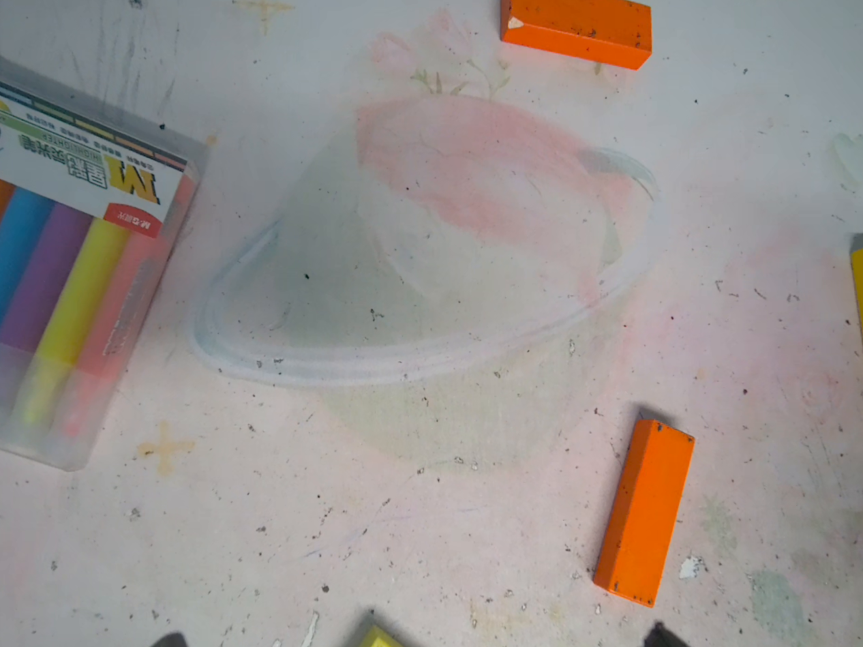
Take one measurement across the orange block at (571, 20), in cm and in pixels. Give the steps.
Real size ≈ 9.1 cm
Edges: (501, 5), (651, 39)
Apparent size = √((651 − 501)² + (39 − 5)²) = 154 px
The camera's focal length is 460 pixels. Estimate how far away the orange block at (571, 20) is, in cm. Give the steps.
Distance = focal length × real size ÷ apparent size = 460 × 9.1 ÷ 154 = 27.2 cm
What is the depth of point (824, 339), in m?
0.29
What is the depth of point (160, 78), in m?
0.23
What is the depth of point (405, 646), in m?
0.23
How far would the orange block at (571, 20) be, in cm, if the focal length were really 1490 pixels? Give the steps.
Distance = focal length × real size ÷ apparent size = 1490 × 9.1 ÷ 154 = 88.0 cm
